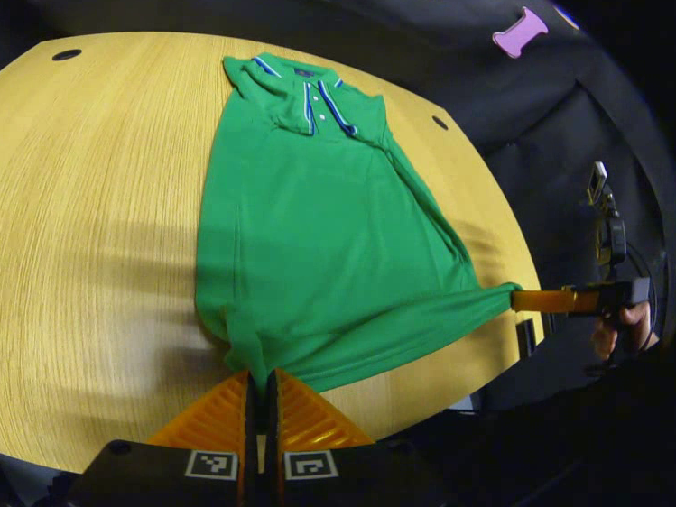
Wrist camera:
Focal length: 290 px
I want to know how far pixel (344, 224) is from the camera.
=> 277 millimetres.
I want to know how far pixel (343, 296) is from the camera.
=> 238 millimetres.
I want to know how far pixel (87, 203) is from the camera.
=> 160 millimetres.
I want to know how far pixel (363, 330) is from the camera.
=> 215 millimetres.
